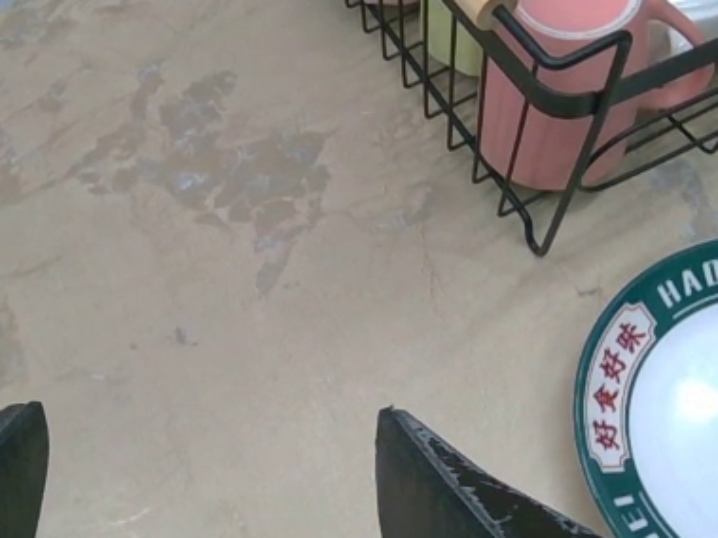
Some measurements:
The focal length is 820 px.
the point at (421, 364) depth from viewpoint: 18in
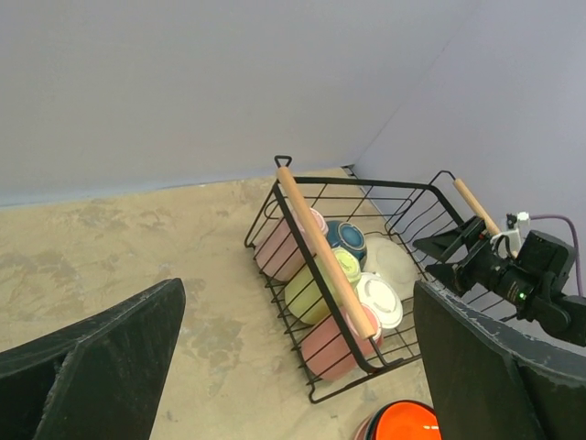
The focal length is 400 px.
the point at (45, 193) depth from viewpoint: 23in
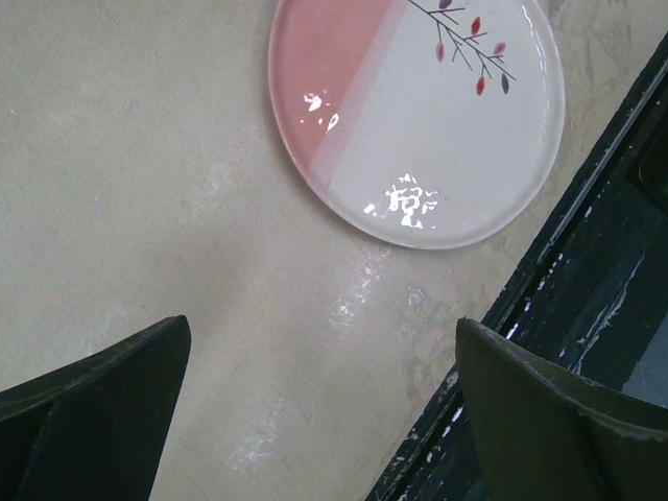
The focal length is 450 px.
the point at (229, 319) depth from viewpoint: 10in
